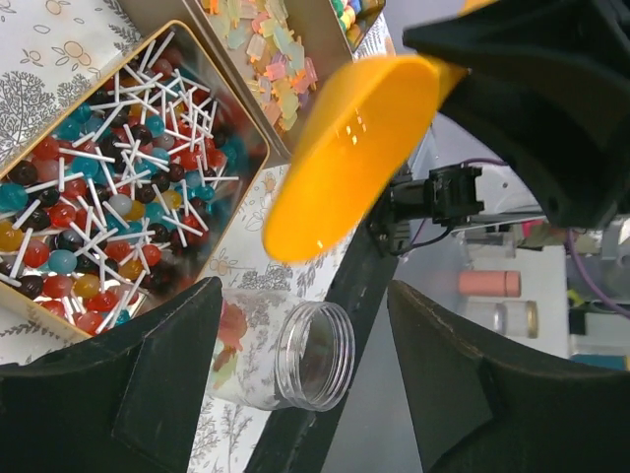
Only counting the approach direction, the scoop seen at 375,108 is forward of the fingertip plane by 9 cm.
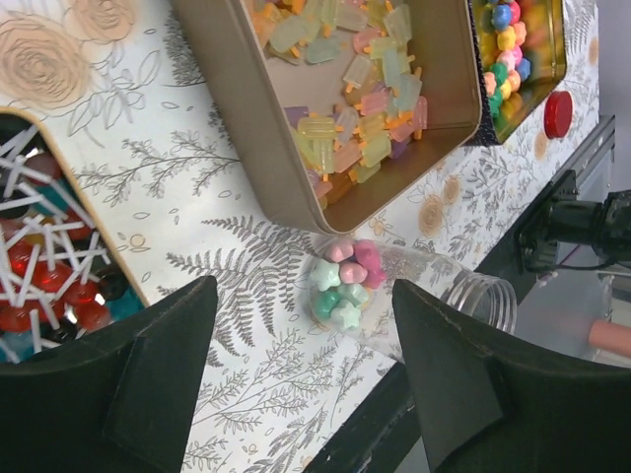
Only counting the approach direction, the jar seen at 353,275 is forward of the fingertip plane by 8 cm.
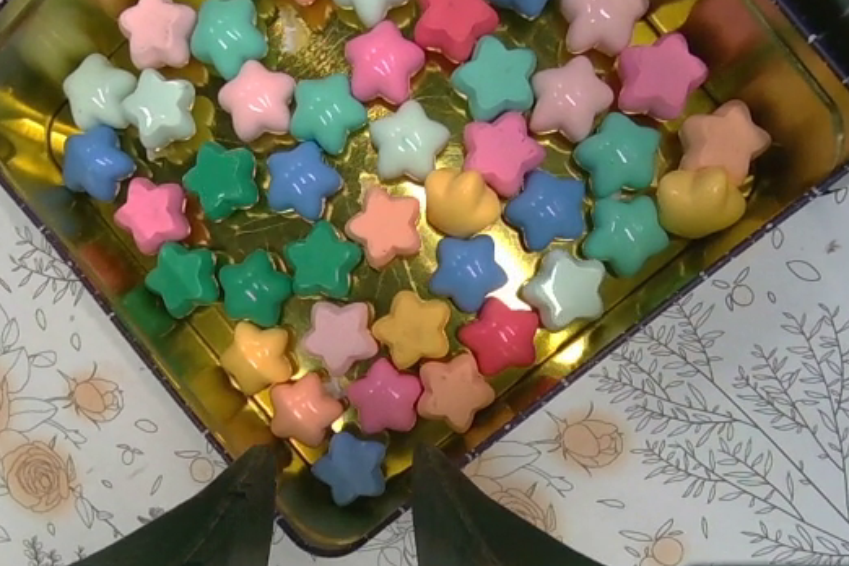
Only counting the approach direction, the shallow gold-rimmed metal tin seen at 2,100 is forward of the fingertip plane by 10 cm.
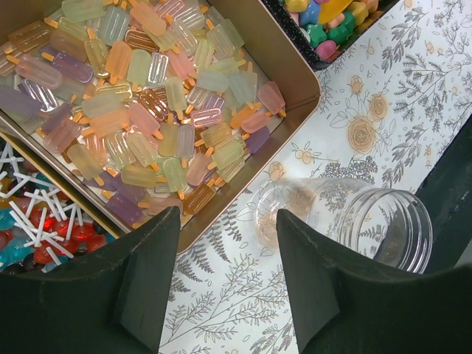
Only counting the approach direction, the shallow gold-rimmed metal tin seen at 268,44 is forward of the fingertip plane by 16 cm.
